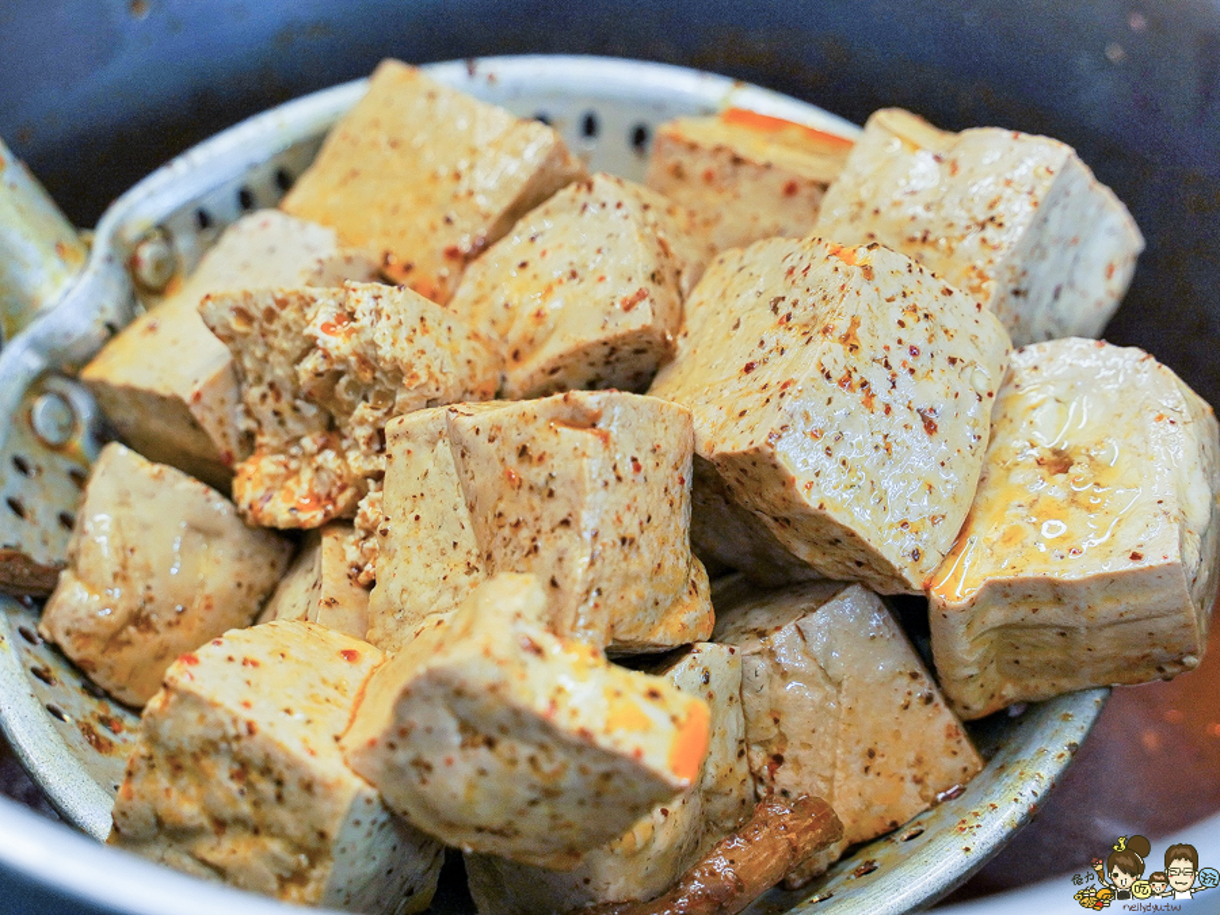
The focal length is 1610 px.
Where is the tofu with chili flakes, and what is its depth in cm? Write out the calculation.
Location: (521, 734)
Endpoints: (361, 706), (702, 761)
Apparent span = sqrt((702 - 361)**2 + (761 - 706)**2) = 345 px
Actual span ~ 4.0 cm
Distance from the camera = focal length * actual span / apparent span = 1610 * 4.0 / 345 = 18.7 cm
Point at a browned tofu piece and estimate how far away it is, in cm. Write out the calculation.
Location: (839, 407)
Endpoints: (758, 241), (921, 591)
Apparent span = sqrt((921 - 758)**2 + (591 - 241)**2) = 386 px
Actual span ~ 5.3 cm
Distance from the camera = focal length * actual span / apparent span = 1610 * 5.3 / 386 = 22.1 cm
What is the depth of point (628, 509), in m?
0.210
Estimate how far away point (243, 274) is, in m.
0.272
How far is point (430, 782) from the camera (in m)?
0.192
